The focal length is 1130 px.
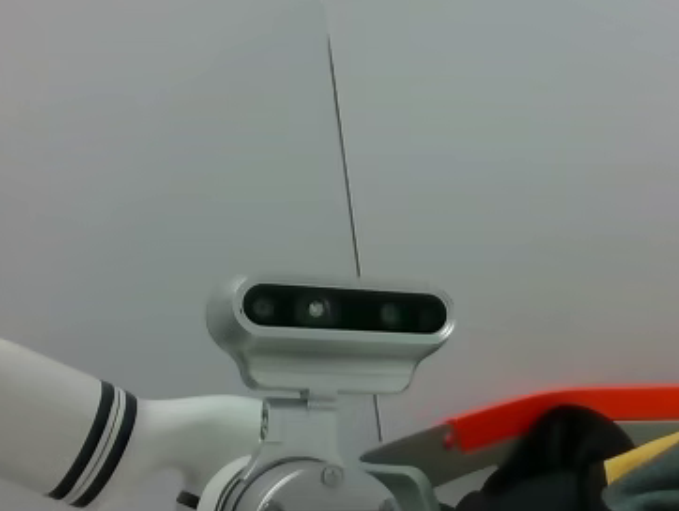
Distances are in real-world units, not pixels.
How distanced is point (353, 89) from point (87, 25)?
0.529ft

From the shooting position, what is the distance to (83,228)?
687 mm

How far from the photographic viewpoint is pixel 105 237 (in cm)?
68.9

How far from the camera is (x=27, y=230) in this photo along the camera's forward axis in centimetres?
68.1

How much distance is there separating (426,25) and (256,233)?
0.172 metres

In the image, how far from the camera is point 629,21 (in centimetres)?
74.5

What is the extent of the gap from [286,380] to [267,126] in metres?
0.313

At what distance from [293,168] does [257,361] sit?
1.010 feet

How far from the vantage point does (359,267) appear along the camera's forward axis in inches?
28.15

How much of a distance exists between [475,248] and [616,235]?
9.6 centimetres

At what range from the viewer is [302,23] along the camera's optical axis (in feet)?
2.343

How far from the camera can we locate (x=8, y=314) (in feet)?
2.227

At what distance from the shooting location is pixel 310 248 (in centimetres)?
71.0

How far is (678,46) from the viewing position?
0.749 m

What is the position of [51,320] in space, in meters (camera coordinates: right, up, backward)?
(-0.168, -0.038, -0.683)

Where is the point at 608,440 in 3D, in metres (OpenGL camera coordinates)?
(0.157, -0.108, -0.649)

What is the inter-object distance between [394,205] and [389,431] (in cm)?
14.5

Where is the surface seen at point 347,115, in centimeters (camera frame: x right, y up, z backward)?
(0.5, 8.7, -71.6)
